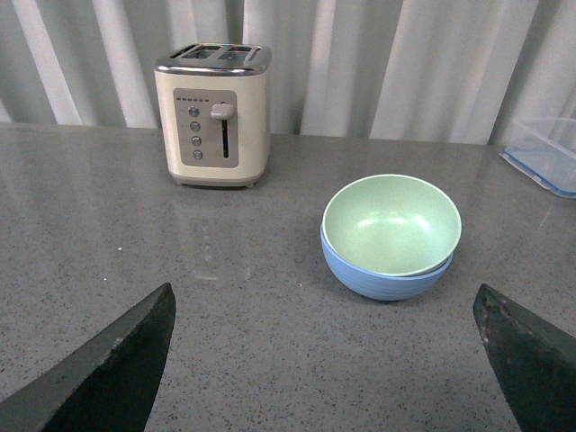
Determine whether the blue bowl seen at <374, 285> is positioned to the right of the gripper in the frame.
Yep
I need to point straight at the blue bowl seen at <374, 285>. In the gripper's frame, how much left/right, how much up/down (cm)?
right by 7.2, down by 14.8
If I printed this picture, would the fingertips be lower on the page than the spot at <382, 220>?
Yep
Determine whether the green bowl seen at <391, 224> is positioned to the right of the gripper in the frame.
Yep
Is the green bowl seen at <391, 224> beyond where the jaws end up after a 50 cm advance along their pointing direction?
Nope
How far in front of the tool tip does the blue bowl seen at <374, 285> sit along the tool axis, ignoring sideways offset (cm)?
18.0
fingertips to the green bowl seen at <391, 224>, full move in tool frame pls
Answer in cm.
right by 11.1, down by 14.2, forward by 28.1
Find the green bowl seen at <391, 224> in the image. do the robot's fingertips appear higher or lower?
Lower
